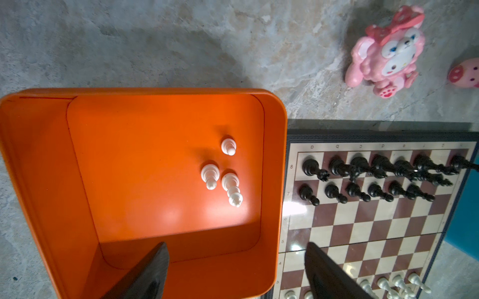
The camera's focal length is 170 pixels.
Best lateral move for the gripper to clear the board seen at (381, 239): left.
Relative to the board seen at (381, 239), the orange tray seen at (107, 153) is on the left in the image.
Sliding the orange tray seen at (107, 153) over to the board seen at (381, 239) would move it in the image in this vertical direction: down.
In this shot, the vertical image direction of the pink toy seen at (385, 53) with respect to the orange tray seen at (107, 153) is up.
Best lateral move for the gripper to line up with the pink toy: right.
